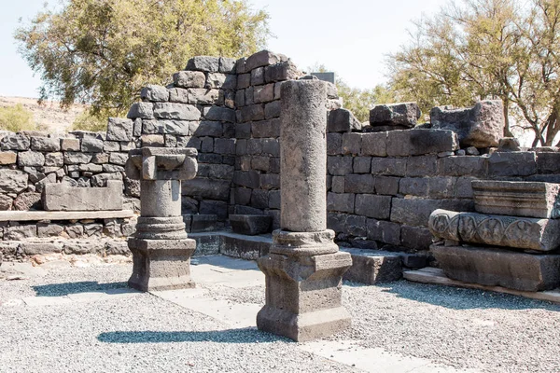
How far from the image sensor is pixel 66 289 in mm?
7656

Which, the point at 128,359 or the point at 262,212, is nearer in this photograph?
the point at 128,359

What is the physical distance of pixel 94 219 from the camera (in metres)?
10.1

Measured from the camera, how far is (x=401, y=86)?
84.7 ft

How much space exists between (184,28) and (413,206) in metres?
14.7

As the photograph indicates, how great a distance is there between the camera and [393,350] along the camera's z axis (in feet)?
16.1

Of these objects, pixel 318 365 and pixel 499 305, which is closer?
pixel 318 365

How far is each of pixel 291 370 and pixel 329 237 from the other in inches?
58.2

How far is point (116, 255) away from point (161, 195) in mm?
2877

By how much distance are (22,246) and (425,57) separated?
20.3 metres

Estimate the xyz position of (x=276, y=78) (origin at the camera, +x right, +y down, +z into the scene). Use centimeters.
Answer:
(-6, -194, 1096)

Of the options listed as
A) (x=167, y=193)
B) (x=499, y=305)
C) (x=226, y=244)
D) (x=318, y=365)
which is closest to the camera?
(x=318, y=365)

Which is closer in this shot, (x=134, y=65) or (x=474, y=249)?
(x=474, y=249)

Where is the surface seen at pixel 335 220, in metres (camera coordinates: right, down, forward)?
(0.90, 0.55, 9.83)

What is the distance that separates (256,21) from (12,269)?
19635 mm

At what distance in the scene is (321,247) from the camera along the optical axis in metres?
5.36

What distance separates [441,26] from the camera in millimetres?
25406

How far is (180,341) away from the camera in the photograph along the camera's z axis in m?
5.17

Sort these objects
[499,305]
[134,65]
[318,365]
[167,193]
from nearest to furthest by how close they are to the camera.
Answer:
[318,365] < [499,305] < [167,193] < [134,65]

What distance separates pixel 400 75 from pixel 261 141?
636 inches

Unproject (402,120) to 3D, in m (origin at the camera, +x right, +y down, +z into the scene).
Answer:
(1.83, -0.98, 9.09)

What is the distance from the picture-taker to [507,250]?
691cm

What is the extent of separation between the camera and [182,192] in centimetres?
1145
